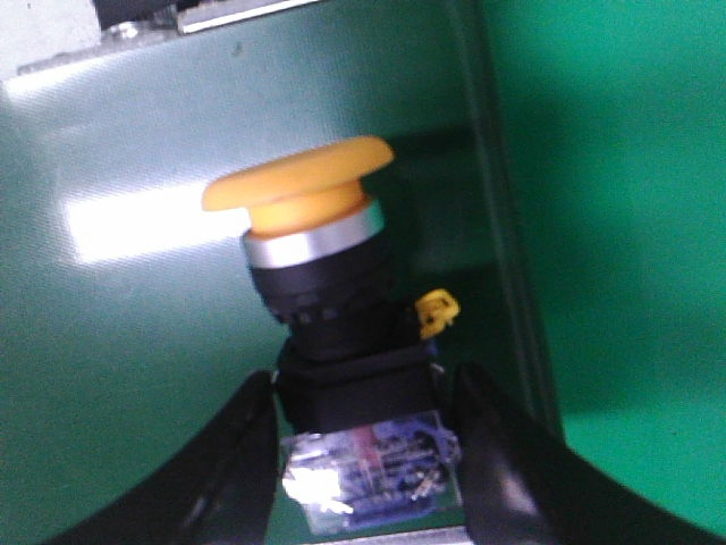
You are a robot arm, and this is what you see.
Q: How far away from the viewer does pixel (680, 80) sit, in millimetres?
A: 183 millimetres
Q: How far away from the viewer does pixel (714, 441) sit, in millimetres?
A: 200 millimetres
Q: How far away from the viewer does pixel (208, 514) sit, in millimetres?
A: 67 millimetres
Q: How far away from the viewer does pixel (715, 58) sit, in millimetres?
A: 181 millimetres
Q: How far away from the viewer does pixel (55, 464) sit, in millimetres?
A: 175 millimetres
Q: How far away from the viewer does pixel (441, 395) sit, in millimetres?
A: 110 millimetres
